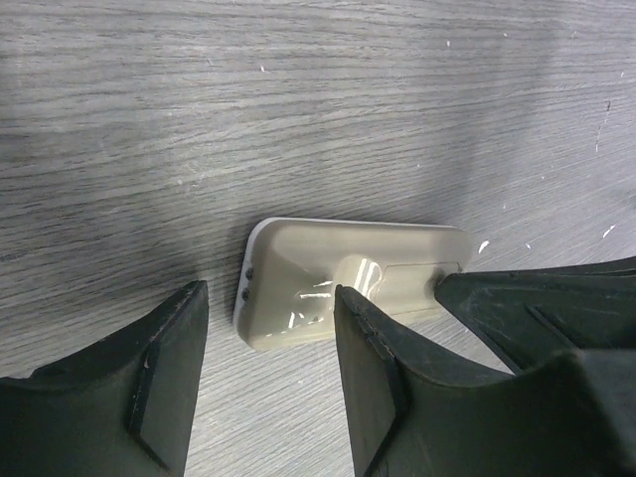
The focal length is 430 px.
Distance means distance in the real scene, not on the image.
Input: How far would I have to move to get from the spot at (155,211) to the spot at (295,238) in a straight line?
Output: 4.8 cm.
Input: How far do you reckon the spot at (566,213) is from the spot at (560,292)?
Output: 20.0 cm.
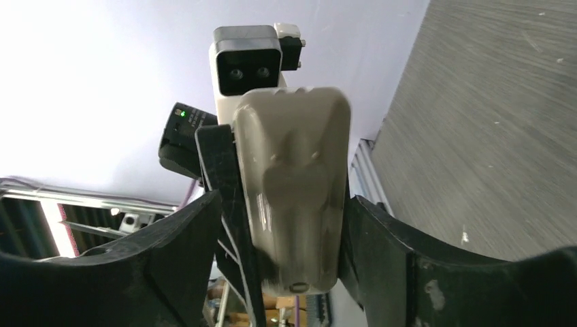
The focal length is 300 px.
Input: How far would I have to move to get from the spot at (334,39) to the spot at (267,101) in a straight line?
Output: 52.3 cm.
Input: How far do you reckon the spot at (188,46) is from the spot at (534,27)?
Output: 54.6 cm.
